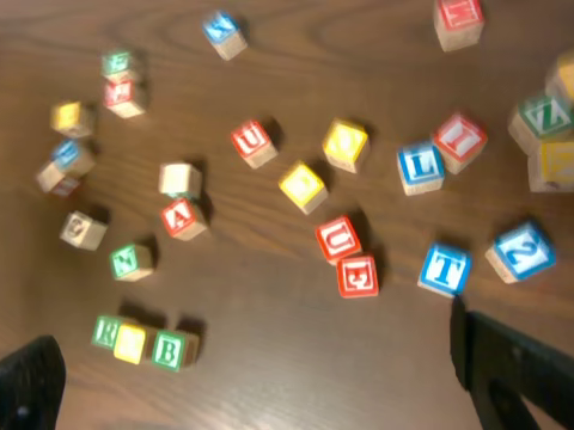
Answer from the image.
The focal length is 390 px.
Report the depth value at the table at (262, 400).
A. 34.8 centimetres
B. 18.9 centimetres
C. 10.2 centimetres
A. 34.8 centimetres
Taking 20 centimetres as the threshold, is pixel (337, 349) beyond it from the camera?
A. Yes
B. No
A. Yes
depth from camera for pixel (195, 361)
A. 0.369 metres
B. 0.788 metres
A. 0.369 metres
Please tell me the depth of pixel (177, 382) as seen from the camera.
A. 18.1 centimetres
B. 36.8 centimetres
B. 36.8 centimetres
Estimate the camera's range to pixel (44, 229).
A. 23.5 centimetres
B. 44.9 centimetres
B. 44.9 centimetres
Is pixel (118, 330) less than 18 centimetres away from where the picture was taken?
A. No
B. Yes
A. No
